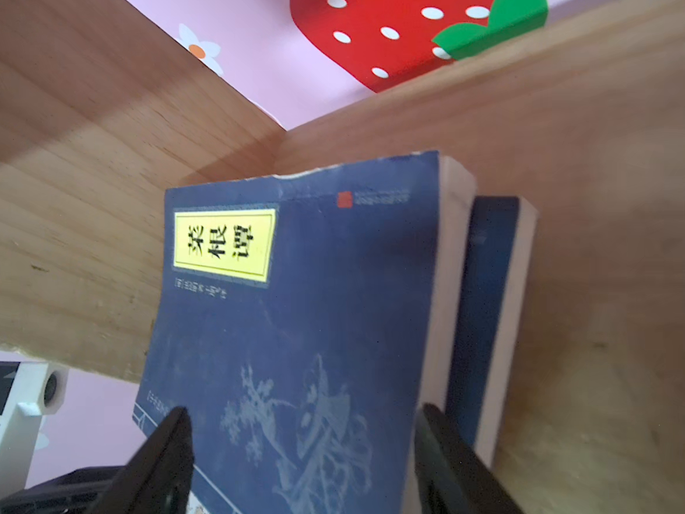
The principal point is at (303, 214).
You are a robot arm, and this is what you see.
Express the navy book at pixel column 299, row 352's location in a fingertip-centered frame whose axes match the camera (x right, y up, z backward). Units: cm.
(-0.2, 0.2, -4.6)

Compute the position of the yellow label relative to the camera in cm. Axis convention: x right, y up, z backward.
(-4.0, -1.5, -19.5)

